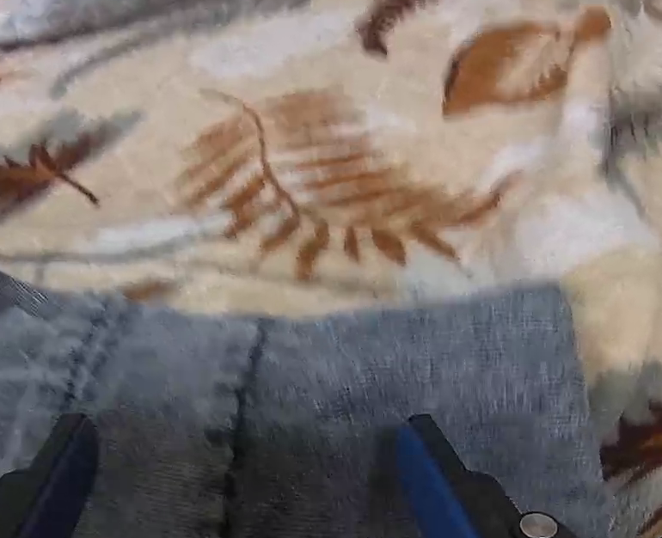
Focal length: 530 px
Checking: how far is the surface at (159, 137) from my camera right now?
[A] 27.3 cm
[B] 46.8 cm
A
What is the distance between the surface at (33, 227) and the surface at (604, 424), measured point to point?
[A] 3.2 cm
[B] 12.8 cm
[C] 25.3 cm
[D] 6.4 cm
C
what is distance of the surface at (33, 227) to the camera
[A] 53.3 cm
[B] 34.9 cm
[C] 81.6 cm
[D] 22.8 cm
D
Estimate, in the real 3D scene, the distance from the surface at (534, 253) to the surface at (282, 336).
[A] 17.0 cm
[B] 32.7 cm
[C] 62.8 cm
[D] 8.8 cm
D
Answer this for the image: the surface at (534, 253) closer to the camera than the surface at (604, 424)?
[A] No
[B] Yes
A
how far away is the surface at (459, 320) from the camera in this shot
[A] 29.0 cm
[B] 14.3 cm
B
